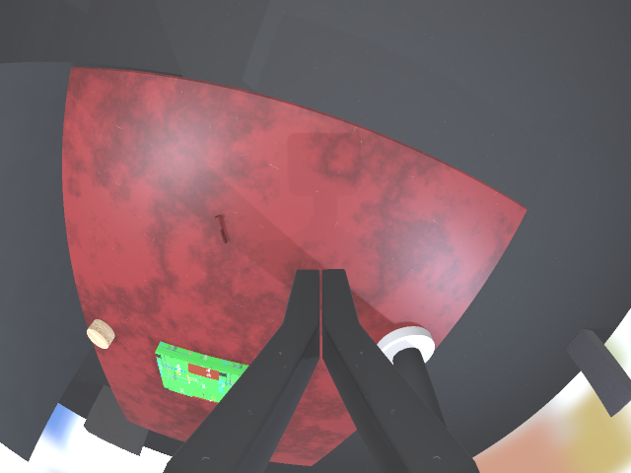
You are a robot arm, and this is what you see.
Can you measure the cylinder at (101, 333) to the book at (196, 372), in centimetres? Answer in a sentence.
Answer:
The distance is about 18.1 cm.
How long would a straight line from the surface at (181, 325) to the bolt at (218, 219) be, in centimetres? Tell me briefly.
Answer:
roughly 19.3 cm
how far away is the book at (196, 372) from the camera in this shot
Report lengths in centimetres. Answer in a sentence.
Answer:
It's 37.1 cm away.
Need the closer of the surface at (40, 380) and the cylinder at (101, 333) to the camera. Answer in a sentence.
Answer:
That would be the cylinder at (101, 333).
Which is farther away in this picture, the surface at (455, 347) or the bolt at (218, 219)? Tell me briefly.
Answer:
The surface at (455, 347), I'd say.
What is the distance between the camera and the surface at (373, 188), in centimetres? Answer in a sentence.
Answer:
The surface at (373, 188) sits about 26.9 cm away.
distance the surface at (455, 347) and the surface at (531, 150)
Report lengths in centimetres. Tell me briefly.
Answer:
Roughly 134.1 cm.
